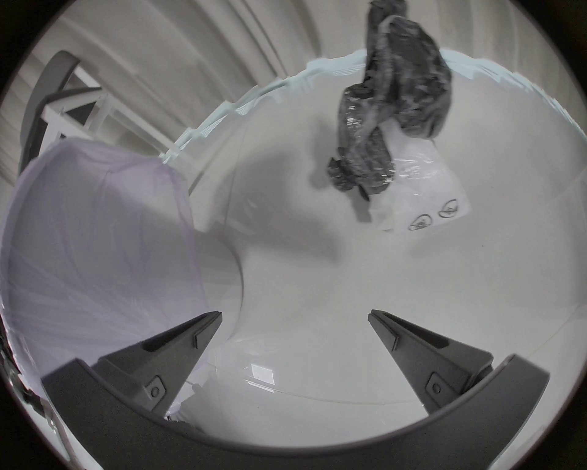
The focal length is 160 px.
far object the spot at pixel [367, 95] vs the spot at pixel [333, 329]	spot at pixel [333, 329]
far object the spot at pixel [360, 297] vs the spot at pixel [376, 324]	spot at pixel [360, 297]
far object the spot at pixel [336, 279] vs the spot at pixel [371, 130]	spot at pixel [336, 279]
